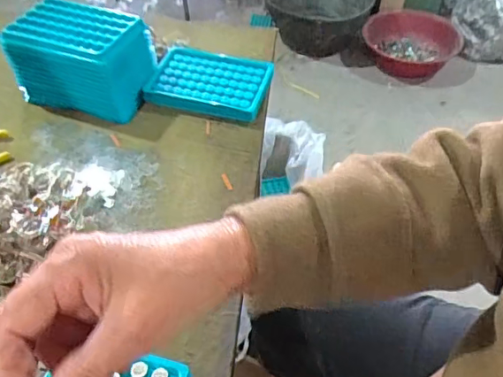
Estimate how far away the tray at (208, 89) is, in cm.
58.7
